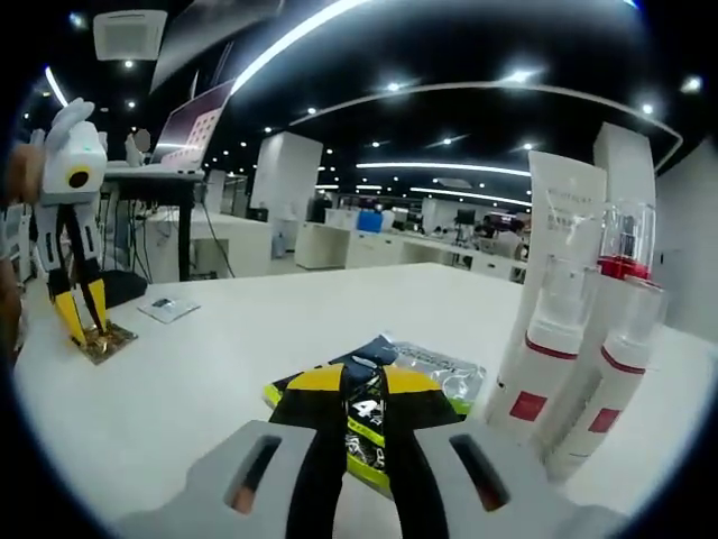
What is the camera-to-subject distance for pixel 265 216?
155.87 inches

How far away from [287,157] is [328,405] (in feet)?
15.541

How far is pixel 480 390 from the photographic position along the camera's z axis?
186 mm

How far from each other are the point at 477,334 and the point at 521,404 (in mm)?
280

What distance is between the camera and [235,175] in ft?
14.920

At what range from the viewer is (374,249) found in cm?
273.9

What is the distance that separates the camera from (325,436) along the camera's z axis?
62 mm

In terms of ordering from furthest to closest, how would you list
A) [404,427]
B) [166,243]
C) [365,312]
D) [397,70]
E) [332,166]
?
[332,166], [397,70], [166,243], [365,312], [404,427]

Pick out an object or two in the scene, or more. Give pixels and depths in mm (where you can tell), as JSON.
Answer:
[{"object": "green sachet", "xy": [435, 371], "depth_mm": 208}, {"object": "clear sachet", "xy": [168, 303]}, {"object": "gold foil sachet", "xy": [109, 340]}, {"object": "white tube", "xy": [570, 202]}, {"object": "dark printed sachet", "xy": [365, 407], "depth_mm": 143}]

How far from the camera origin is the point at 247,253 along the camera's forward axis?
69.10 inches

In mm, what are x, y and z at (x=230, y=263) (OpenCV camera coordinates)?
(-1039, -8, 1651)

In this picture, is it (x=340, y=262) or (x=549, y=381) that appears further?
(x=340, y=262)

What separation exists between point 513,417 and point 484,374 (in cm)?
14.4

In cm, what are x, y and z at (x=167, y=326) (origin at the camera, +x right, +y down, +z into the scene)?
(-21.6, 6.8, 18.9)

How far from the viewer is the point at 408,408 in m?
0.077

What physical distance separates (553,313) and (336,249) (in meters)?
3.316

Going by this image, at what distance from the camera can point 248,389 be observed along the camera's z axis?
0.147 m

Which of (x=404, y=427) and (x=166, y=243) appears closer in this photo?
(x=404, y=427)
